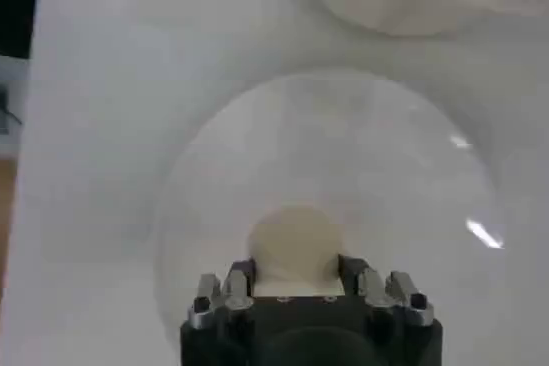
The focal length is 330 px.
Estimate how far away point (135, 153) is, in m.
0.260
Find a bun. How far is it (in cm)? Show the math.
Position in the image: (294, 247)
Edge pixels: (248, 251), (342, 251)
Apparent size = 342 - 248 = 94 px
True size ~ 6.0 cm
Depth = focal length * true size / apparent size = 330 * 6.0 / 94 = 21.1 cm
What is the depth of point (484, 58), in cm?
30.5
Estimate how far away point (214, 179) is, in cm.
26.3
